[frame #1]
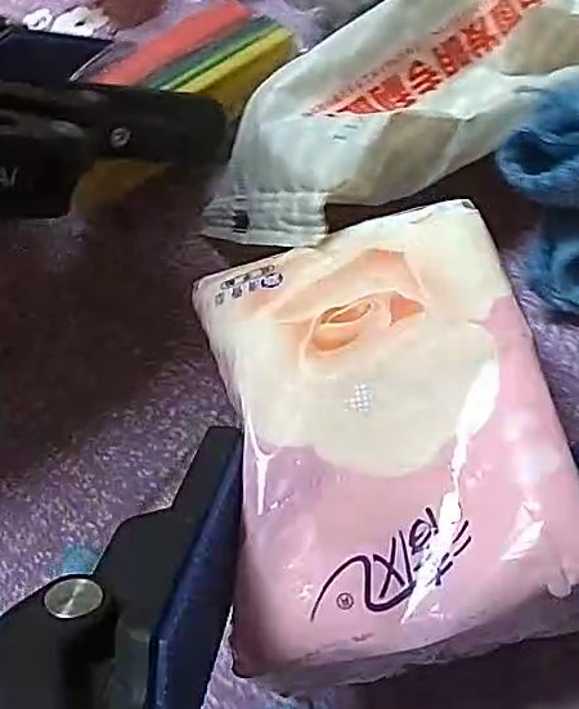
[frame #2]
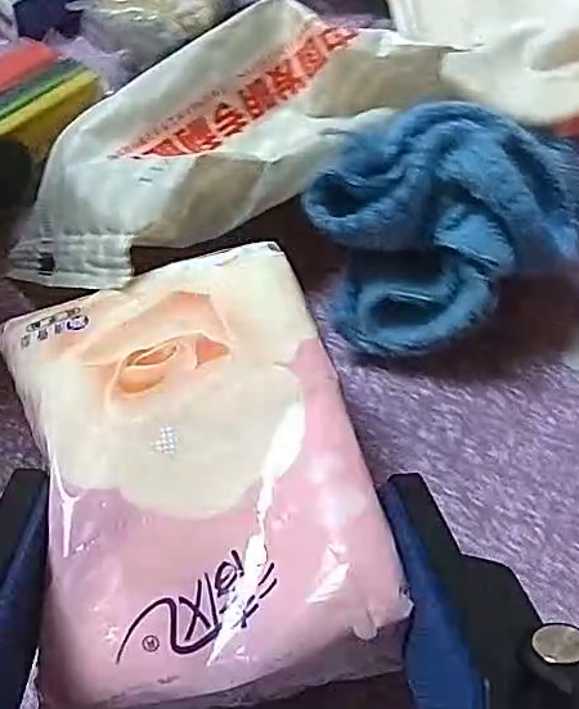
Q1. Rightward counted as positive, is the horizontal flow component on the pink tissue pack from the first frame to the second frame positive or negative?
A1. negative

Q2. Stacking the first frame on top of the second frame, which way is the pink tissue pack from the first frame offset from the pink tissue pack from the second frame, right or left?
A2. right

